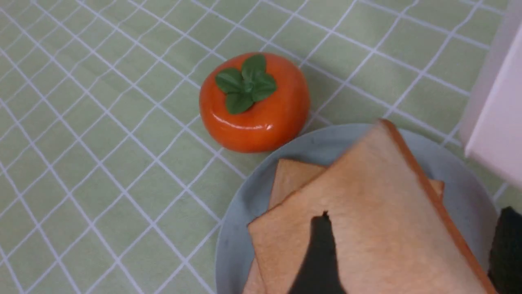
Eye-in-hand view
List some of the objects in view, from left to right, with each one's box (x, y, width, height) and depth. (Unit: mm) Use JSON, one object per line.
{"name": "orange persimmon", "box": [199, 52, 111, 101], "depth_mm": 271}
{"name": "gray plate", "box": [216, 124, 282, 170], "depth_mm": 236}
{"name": "white plastic box", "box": [460, 0, 62, 188], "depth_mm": 191}

